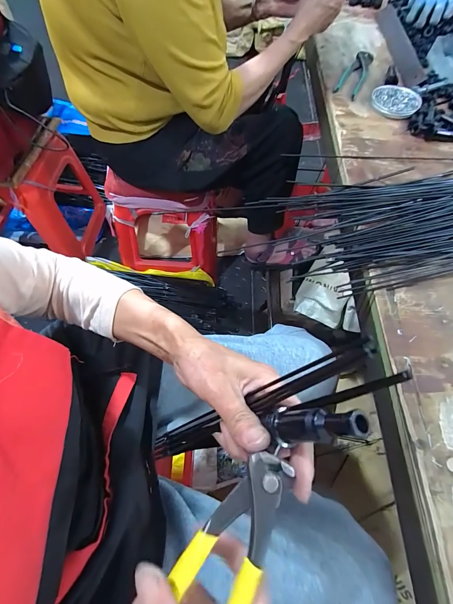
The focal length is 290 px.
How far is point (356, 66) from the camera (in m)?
0.58
